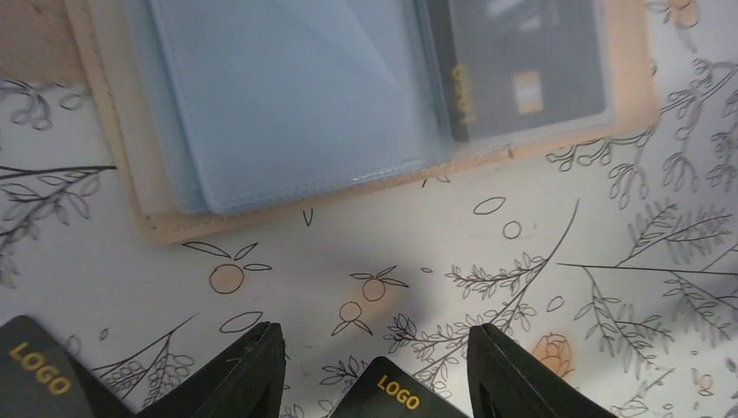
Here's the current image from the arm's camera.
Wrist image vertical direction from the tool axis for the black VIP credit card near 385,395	down
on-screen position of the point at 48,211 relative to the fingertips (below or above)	above
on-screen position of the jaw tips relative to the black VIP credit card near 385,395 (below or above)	above
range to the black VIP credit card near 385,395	11 cm
